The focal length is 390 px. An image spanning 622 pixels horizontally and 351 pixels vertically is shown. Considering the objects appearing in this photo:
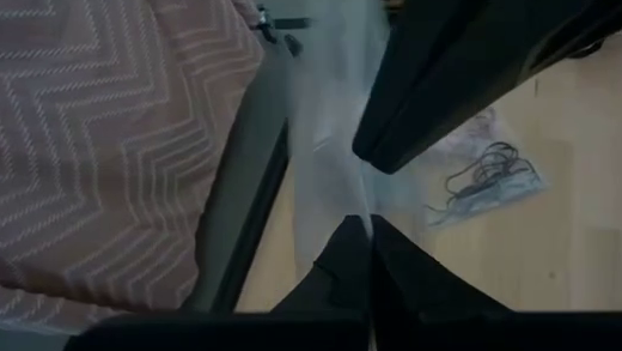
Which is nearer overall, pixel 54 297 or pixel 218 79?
pixel 54 297

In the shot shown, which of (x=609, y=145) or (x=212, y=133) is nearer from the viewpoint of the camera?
(x=609, y=145)

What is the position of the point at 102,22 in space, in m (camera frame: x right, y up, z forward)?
(-0.497, 0.366, 0.939)

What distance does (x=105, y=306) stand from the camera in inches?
39.85

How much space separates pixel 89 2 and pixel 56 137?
0.32m

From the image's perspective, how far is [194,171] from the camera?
1.28 m

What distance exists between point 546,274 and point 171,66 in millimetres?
1081

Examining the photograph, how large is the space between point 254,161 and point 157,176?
0.37 m

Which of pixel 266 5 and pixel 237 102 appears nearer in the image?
pixel 237 102

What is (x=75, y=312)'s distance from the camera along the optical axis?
0.93m

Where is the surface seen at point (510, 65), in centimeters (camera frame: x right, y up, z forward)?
(3.6, 2.0, 6.7)

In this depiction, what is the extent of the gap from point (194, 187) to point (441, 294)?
4.285 feet

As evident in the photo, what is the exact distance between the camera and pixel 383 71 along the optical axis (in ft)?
0.26

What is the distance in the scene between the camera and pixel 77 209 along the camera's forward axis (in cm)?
94.1

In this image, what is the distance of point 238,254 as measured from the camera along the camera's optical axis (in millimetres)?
482

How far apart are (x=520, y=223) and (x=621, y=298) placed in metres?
0.11

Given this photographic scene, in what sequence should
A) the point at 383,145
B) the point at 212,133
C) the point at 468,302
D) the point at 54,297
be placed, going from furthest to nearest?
the point at 212,133 > the point at 54,297 > the point at 383,145 > the point at 468,302

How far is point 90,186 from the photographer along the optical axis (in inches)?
38.24

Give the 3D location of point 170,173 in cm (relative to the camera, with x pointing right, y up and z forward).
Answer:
(-42.1, 0.8, 119.0)

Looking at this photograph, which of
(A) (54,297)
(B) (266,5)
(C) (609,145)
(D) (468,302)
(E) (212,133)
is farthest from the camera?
(B) (266,5)

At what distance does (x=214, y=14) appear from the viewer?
1240 millimetres

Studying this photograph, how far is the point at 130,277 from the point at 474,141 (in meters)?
0.94

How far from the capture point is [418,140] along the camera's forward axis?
78 millimetres
